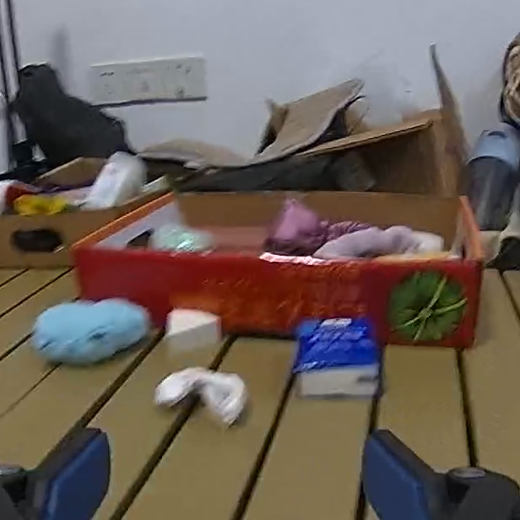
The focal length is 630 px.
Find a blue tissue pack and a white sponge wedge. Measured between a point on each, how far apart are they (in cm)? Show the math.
Blue tissue pack: at (336, 358), depth ≈ 39.7 cm
White sponge wedge: at (192, 331), depth ≈ 47.4 cm
Offset across the image ≈ 9.8 cm
Depth offset = 47.4 − 39.7 = 7.7 cm
Total distance = √(offset across the image² + depth offset²) = √(9.8² + 7.7²) = 12.5 cm
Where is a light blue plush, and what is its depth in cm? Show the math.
Location: (89, 331)
Edges: (31, 335), (152, 329)
Apparent size = √((152 − 31)² + (335 − 329)²) = 121 px
True size ≈ 9.4 cm
Distance = focal length × true size / apparent size = 630 × 9.4 / 121 = 48.9 cm
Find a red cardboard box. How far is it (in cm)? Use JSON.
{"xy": [279, 289], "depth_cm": 46.9}
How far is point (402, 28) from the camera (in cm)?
106.9
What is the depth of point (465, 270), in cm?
42.5
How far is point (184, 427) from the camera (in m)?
0.38
